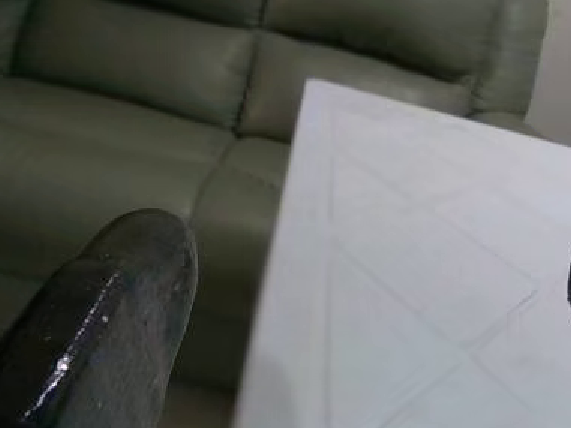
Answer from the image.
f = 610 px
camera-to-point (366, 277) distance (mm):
324
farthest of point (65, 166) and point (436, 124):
point (65, 166)
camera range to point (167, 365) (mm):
92
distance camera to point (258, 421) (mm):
218
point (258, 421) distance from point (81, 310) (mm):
160
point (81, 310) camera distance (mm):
70
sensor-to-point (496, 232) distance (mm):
425
